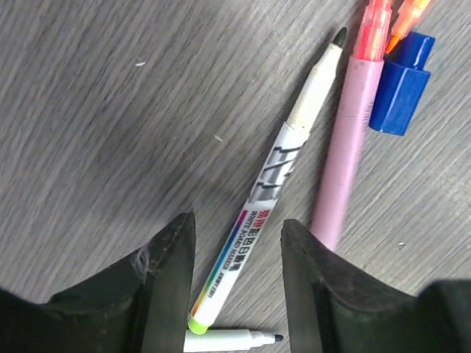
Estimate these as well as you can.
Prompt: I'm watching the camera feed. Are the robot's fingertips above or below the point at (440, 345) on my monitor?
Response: above

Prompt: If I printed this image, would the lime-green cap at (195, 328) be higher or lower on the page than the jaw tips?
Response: lower

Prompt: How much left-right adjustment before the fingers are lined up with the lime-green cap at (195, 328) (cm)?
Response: left 1.7

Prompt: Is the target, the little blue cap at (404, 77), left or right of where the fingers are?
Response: right

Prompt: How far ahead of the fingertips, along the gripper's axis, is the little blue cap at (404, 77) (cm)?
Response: 2.3

